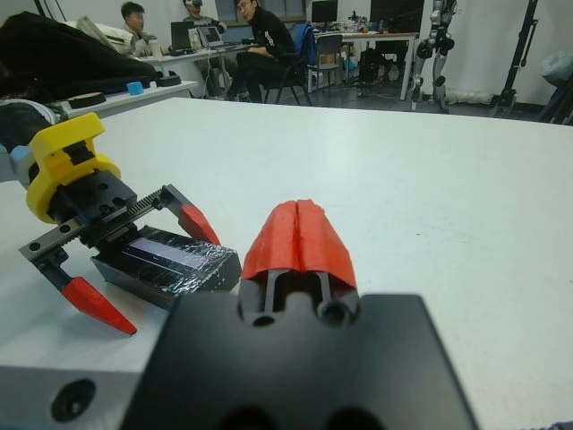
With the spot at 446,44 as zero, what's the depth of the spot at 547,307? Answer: Roughly -2.233 m
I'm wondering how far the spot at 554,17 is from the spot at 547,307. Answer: Roughly 3.351 m
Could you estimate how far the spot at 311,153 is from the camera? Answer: Roughly 0.439 m
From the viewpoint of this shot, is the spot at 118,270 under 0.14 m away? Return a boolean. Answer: False
